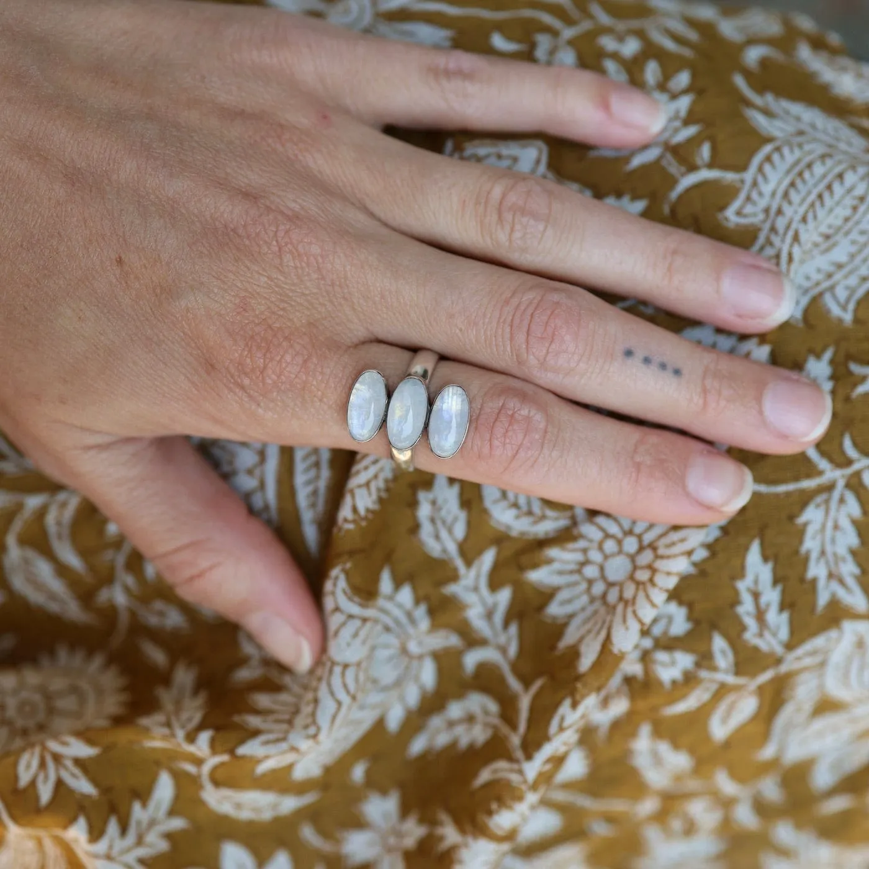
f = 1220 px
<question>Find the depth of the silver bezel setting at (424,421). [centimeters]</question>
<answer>Depth: 21.4 cm.</answer>
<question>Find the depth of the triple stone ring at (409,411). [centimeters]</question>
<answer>Depth: 21.3 cm.</answer>
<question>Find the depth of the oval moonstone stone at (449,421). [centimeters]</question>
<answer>Depth: 21.5 cm.</answer>
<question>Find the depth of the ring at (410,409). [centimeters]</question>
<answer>Depth: 21.3 cm.</answer>
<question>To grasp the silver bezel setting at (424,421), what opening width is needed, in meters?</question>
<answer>About 0.007 m.</answer>
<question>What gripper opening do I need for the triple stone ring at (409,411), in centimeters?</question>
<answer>Maybe 2.2 cm.</answer>
